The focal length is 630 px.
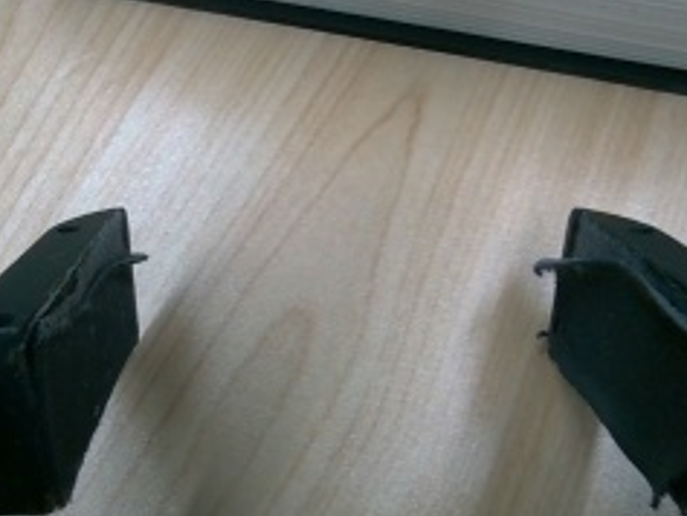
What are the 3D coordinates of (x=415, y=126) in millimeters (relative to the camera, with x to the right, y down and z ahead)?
(13, -25, 121)

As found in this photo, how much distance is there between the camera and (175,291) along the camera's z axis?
10.8cm

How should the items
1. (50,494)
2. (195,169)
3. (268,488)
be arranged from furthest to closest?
1. (195,169)
2. (268,488)
3. (50,494)

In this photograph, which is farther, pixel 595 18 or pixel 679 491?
pixel 595 18

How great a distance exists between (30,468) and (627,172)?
108mm

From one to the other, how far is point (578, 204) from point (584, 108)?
0.068ft

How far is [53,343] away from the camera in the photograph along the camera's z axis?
0.067 meters

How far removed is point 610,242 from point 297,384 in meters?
0.051

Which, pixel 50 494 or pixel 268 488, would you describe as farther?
pixel 268 488

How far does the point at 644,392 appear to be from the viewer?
0.078 metres

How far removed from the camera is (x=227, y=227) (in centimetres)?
11.2

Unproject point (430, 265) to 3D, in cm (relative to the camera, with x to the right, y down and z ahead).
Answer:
(1.5, 0.1, 11.1)

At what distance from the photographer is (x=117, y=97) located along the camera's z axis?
0.121 meters

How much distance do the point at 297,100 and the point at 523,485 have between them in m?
0.079

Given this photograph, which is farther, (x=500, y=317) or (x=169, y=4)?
(x=169, y=4)

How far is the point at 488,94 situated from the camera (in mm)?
124

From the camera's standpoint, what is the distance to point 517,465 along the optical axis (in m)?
0.099

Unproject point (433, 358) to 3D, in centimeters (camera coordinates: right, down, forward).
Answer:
(1.5, 1.6, 10.5)

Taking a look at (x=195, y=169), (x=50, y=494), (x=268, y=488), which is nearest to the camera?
(x=50, y=494)

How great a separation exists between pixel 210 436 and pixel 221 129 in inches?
2.24

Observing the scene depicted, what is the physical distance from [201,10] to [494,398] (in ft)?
0.312

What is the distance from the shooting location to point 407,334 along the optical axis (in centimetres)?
10.6

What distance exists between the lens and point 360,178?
116 millimetres
